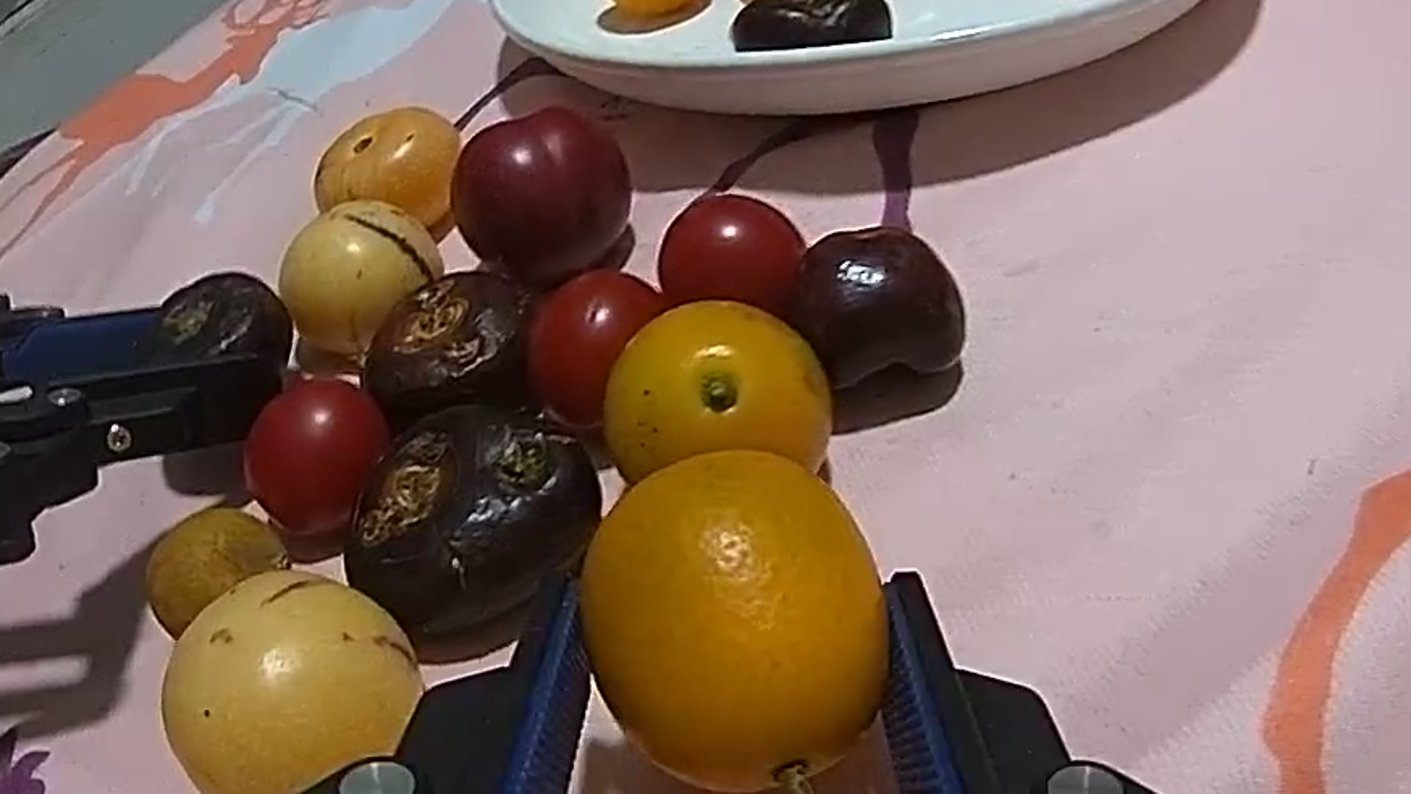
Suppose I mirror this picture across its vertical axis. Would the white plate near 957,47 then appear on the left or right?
left
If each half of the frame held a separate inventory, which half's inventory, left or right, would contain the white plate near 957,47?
right
